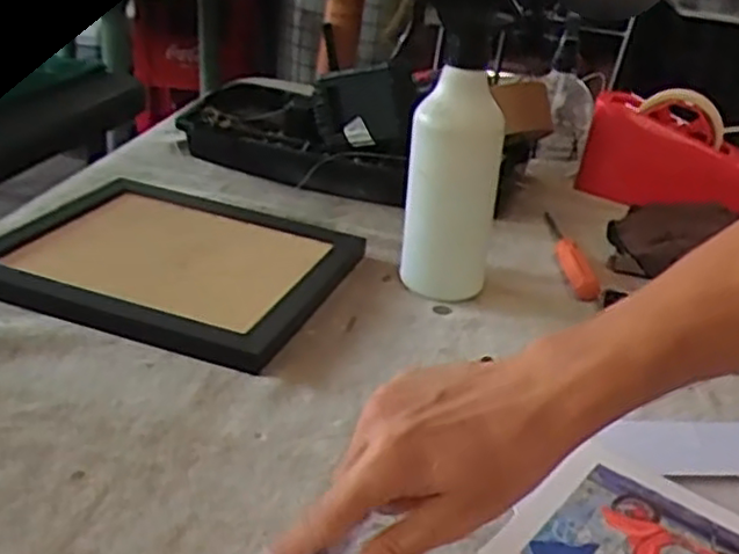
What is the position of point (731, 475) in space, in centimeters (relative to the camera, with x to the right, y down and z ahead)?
(21.0, 11.6, 45.3)

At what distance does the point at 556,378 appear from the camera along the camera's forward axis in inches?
13.42

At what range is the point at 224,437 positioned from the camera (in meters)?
0.450

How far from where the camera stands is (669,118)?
2.718ft

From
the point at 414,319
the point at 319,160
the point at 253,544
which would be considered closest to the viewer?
the point at 253,544

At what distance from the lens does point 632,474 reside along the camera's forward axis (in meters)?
0.445

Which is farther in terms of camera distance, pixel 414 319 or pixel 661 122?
pixel 661 122

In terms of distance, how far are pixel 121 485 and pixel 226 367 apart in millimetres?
116

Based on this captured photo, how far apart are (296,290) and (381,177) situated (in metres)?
0.250

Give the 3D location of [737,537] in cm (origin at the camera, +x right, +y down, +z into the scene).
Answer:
(19.1, 13.5, 40.5)

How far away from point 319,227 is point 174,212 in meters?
0.124

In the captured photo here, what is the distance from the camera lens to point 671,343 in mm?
337

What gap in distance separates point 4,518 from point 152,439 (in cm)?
8.4

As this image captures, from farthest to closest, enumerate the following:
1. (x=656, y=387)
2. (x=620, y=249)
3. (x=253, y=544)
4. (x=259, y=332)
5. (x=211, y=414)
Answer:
(x=620, y=249) > (x=259, y=332) > (x=211, y=414) > (x=253, y=544) > (x=656, y=387)

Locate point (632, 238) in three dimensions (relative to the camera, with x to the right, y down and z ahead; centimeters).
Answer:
(23.6, -3.5, 70.2)

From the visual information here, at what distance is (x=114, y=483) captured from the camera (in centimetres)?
41.4

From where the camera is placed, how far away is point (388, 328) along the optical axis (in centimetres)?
58.0

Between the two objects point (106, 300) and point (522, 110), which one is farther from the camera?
point (522, 110)

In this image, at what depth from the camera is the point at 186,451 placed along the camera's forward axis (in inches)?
17.24

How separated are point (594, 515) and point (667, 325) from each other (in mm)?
129

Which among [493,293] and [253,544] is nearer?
[253,544]

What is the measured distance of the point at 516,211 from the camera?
31.12 inches

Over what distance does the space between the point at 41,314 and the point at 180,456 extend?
179mm
